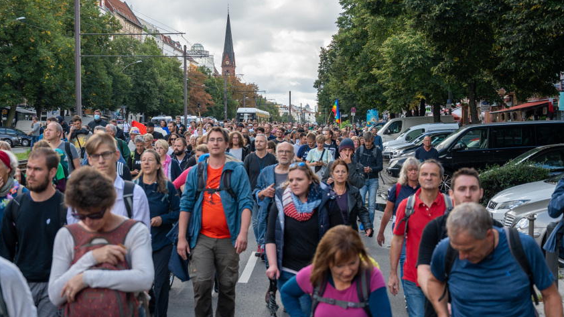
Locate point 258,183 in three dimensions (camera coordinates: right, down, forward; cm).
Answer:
(-29, 30, 903)

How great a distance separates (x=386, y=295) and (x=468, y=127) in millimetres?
17635

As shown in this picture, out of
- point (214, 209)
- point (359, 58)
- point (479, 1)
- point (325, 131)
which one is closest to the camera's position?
point (214, 209)

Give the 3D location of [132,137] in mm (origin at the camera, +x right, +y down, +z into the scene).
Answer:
(-3383, -470, 16738)

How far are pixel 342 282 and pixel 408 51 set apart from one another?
32478 mm

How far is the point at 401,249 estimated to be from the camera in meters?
5.91

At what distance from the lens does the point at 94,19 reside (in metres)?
63.3

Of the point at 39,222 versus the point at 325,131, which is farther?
the point at 325,131

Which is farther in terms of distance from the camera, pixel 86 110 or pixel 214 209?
pixel 86 110

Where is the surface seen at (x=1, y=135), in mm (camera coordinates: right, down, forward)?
(-18173, -1526, 47649)

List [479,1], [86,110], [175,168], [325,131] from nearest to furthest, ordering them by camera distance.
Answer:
[175,168] < [325,131] < [479,1] < [86,110]

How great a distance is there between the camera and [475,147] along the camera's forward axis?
20.8 metres

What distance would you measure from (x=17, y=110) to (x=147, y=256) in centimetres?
7009

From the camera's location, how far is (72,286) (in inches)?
128

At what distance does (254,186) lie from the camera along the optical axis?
37.3ft

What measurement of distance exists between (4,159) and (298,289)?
2.75 m

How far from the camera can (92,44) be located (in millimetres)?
61631

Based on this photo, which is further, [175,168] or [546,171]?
[546,171]

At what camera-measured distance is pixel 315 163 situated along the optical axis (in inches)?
388

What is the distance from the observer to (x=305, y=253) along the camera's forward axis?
545 cm

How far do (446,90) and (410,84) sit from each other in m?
1.86

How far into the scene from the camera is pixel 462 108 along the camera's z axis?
49.4 m

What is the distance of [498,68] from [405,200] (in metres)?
13.0
